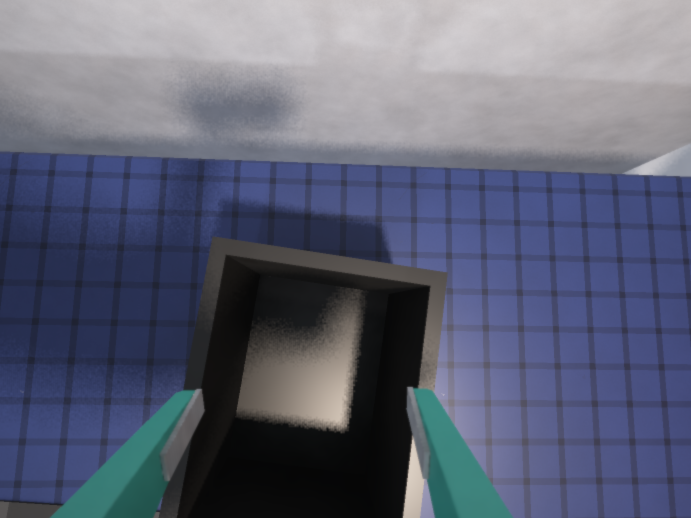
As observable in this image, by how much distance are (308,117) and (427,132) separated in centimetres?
14.9

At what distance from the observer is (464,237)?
21.9 cm

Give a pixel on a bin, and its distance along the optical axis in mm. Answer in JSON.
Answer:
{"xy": [306, 390], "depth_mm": 202}

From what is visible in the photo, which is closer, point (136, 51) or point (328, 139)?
point (136, 51)

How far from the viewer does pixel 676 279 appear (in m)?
0.225

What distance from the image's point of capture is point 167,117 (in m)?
0.475

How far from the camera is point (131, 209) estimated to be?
209 millimetres

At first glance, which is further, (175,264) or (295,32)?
(295,32)

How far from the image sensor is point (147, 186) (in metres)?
0.211

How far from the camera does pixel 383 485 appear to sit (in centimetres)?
15.6

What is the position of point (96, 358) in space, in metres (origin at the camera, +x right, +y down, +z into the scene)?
(-0.122, 0.049, 0.200)

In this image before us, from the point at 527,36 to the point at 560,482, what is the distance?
0.316m

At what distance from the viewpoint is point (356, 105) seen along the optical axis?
0.441 m

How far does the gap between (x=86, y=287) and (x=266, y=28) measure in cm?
23.8

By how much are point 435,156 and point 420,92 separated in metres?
0.181

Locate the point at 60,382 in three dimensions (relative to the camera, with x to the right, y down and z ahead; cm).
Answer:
(-13.8, 6.0, 19.7)

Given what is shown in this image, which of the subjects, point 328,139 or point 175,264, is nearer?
point 175,264

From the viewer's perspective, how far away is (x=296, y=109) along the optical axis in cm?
45.2
